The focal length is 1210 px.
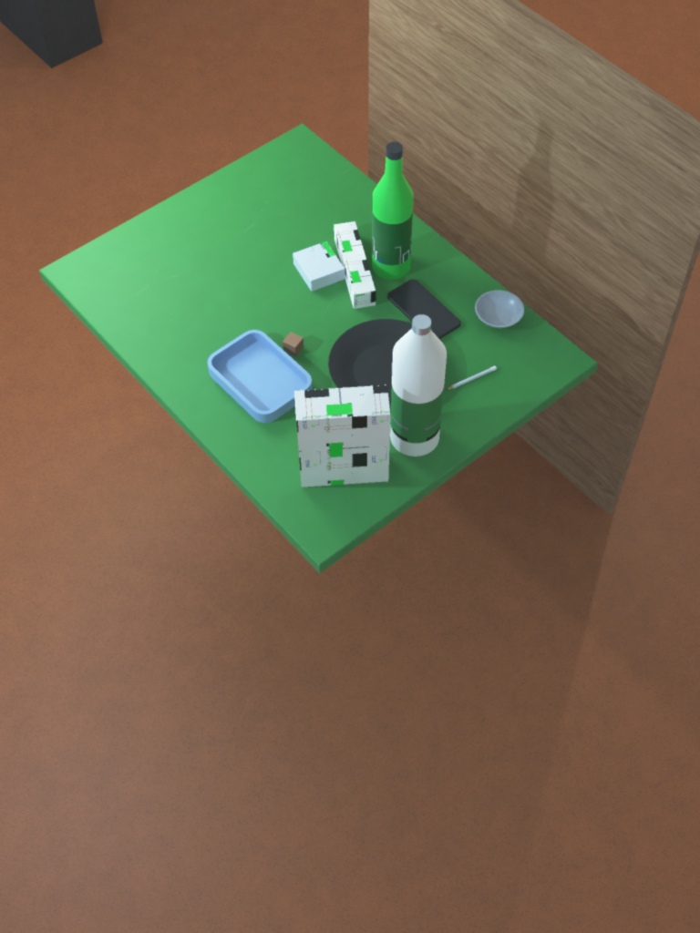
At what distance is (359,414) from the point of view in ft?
6.42

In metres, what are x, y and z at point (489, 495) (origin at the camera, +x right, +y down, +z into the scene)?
(0.343, 0.070, 2.975)

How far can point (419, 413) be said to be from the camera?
6.703ft

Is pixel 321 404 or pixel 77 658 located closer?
pixel 321 404

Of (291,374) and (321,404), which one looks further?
(291,374)

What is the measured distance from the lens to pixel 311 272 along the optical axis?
7.732ft

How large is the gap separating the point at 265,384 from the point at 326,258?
12.27 inches

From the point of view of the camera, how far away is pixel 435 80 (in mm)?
2523

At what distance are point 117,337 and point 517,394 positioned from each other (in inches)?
30.07

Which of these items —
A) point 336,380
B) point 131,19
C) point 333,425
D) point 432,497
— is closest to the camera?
point 333,425

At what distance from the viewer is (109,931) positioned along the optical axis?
2.40 metres

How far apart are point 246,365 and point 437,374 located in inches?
17.58

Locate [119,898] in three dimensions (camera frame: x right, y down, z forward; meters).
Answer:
(-0.463, 0.871, 2.440)

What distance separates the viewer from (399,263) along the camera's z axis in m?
2.35

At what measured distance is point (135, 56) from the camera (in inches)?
155.02

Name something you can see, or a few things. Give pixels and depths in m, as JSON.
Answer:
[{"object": "bottle", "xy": [417, 389], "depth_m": 1.989}, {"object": "bowl", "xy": [499, 309], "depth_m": 2.336}]

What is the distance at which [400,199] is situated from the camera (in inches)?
87.56

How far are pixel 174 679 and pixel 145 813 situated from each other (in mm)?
305
